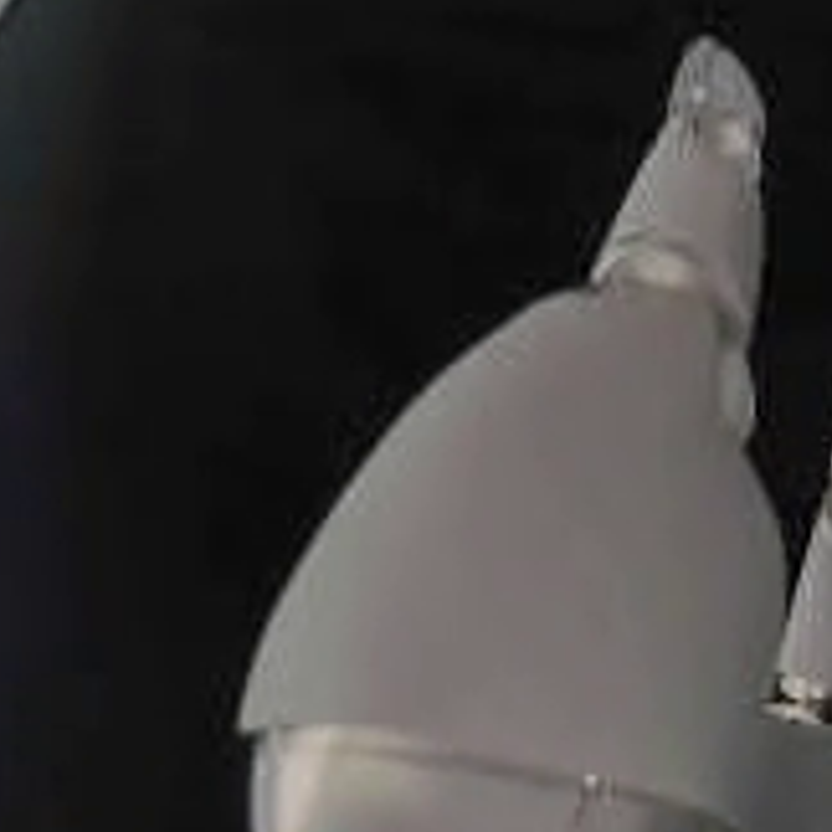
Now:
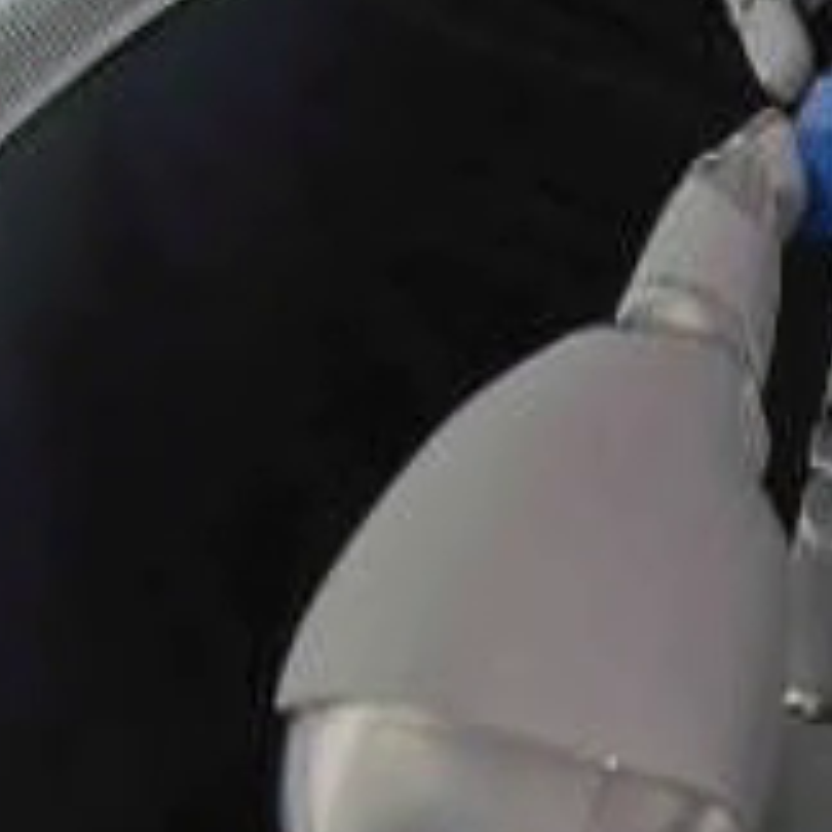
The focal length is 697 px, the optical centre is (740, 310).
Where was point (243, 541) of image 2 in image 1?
[239, 401]
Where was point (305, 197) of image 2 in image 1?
[233, 52]
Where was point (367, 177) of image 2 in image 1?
[291, 9]
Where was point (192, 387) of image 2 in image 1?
[160, 276]
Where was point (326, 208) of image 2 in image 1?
[256, 53]
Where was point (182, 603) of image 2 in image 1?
[193, 484]
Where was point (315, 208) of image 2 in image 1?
[245, 57]
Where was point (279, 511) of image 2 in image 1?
[267, 357]
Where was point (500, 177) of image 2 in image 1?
out of view
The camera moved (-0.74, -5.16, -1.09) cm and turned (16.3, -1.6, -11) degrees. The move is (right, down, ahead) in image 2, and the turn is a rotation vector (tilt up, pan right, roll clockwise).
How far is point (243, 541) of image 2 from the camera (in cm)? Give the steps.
Same point in image 1: (239, 401)
Lens distortion: too large to triangulate
Depth ≈ 68.4 cm
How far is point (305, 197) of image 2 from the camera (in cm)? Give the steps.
Same point in image 1: (233, 52)
Lens distortion: too large to triangulate
Depth ≈ 102.1 cm
